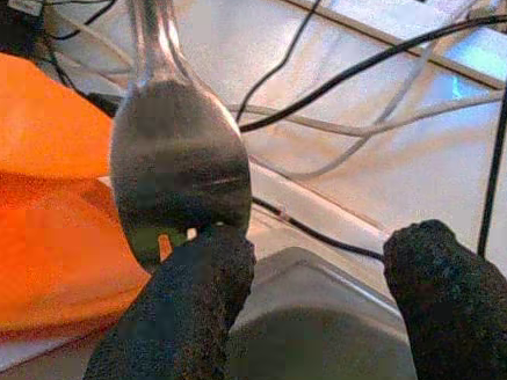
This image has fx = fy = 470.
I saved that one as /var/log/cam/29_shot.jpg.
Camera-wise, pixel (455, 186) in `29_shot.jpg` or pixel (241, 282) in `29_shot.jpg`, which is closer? pixel (241, 282) in `29_shot.jpg`
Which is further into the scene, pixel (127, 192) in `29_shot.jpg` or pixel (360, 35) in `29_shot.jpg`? pixel (360, 35) in `29_shot.jpg`
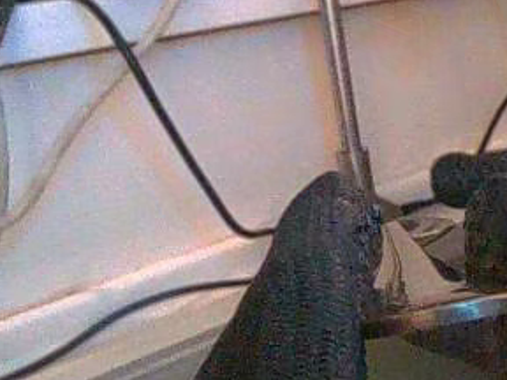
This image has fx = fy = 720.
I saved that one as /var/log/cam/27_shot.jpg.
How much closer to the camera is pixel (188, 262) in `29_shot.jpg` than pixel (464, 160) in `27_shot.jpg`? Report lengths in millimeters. 121 mm
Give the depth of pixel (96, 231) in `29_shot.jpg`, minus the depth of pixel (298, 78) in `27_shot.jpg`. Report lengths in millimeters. -325 mm
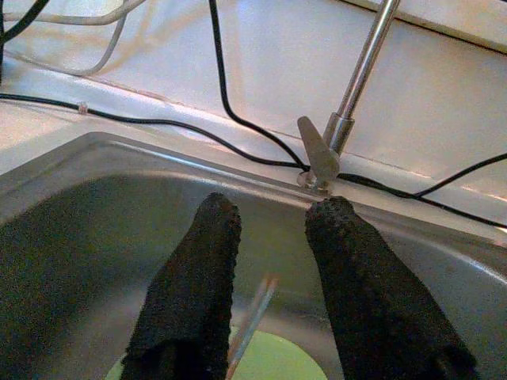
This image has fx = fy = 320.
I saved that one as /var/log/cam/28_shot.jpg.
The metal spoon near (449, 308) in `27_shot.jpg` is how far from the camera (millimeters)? 77 mm
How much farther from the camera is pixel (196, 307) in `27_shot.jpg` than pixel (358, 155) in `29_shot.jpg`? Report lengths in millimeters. 106 mm
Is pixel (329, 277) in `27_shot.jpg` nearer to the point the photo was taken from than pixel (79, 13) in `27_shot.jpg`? yes
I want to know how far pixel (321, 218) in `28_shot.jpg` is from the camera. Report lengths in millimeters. 95 mm
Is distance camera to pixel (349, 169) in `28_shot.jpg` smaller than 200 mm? no
